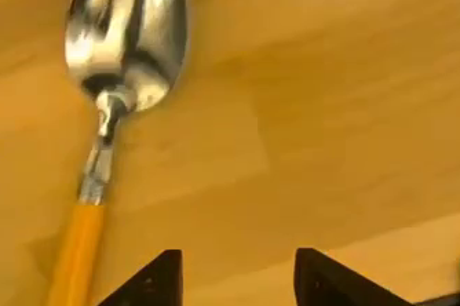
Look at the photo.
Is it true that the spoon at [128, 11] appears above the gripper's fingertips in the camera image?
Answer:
Yes
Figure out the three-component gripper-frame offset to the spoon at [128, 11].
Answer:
Left 3.3 cm; up 6.2 cm; forward 7.0 cm
